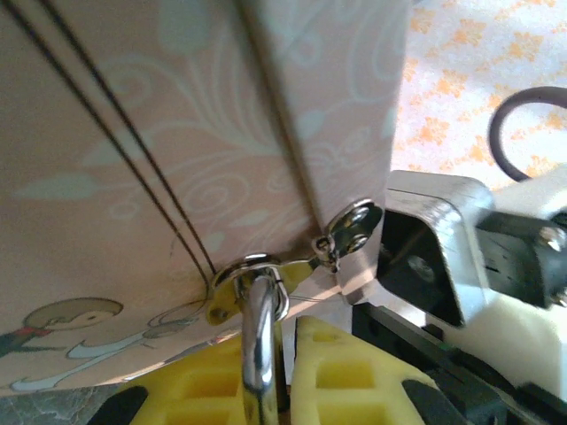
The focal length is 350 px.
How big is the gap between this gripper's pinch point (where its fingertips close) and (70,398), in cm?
11.3

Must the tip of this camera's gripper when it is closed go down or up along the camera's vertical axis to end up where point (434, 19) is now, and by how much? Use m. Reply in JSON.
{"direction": "up", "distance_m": 0.409}

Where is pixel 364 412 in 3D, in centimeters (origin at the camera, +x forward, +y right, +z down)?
(5.8, 1.4, 3.4)

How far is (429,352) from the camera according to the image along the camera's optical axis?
0.13m

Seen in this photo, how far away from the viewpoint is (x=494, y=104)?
24.23 inches

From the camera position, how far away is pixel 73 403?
147 millimetres

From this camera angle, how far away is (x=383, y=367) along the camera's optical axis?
0.07 m

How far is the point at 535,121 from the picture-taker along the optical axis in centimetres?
58.8

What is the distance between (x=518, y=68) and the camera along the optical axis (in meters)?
0.60

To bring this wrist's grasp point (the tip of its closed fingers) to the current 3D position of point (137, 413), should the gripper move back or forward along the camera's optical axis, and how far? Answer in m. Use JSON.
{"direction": "back", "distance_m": 0.037}

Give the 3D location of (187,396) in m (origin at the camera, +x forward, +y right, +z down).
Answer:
(0.063, -0.017, 0.033)

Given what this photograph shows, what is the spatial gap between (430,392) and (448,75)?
721 mm

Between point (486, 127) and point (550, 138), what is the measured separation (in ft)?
0.32

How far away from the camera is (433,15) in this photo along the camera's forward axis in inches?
26.19

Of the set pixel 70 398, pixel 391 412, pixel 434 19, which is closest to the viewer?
pixel 391 412

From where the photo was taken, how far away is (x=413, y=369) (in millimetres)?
66

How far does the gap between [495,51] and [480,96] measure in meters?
0.08

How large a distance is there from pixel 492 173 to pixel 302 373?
2.191 feet

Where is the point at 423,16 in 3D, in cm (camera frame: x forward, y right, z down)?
(67.3, 28.2, -38.4)

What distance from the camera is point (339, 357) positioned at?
71mm

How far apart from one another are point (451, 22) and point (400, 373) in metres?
0.77

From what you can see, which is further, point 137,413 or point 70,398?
point 70,398

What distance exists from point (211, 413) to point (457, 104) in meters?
0.71

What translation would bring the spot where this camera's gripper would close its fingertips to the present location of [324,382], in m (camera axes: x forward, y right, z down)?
(-0.024, 0.008, -0.001)

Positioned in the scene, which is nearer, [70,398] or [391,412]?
[391,412]

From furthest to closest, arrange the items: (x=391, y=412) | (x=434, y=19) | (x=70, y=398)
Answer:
(x=434, y=19), (x=70, y=398), (x=391, y=412)

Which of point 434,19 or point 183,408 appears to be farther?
point 434,19
